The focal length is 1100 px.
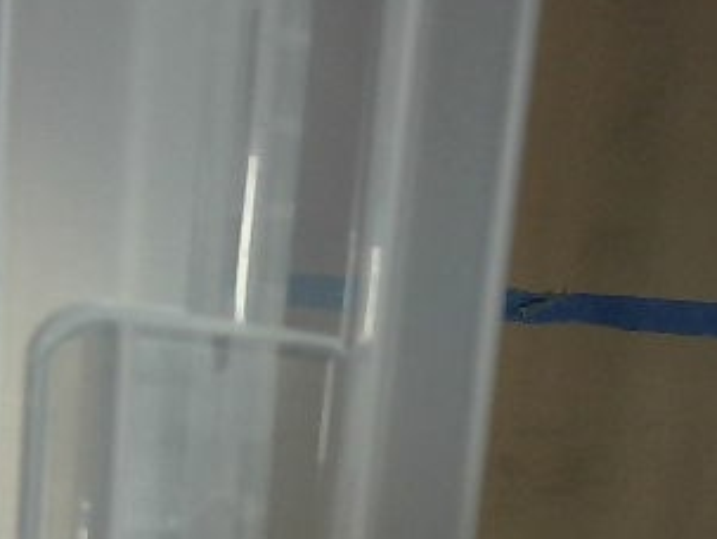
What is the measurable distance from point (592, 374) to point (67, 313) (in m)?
0.150

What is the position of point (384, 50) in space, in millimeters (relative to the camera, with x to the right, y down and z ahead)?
(7, -59, 303)

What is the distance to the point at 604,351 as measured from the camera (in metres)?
0.311

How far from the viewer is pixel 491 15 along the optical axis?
30.1 centimetres

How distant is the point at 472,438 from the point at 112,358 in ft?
0.344

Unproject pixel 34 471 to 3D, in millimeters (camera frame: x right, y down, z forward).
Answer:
(-93, 58, 316)

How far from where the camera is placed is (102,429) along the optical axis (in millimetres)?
313

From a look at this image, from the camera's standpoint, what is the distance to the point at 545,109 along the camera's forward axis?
30.4cm

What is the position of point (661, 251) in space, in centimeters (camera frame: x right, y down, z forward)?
(8.5, -0.5, 30.7)

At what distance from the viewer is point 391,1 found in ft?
0.988

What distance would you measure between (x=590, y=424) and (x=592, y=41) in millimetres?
108

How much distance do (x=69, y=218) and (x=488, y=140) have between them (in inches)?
4.64

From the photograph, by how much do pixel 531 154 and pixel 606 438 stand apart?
8.5 centimetres

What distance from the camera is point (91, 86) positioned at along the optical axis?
30.5 cm

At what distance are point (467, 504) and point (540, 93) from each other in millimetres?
120

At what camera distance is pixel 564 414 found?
0.314 meters

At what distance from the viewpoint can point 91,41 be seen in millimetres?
303

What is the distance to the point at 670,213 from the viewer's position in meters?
0.306
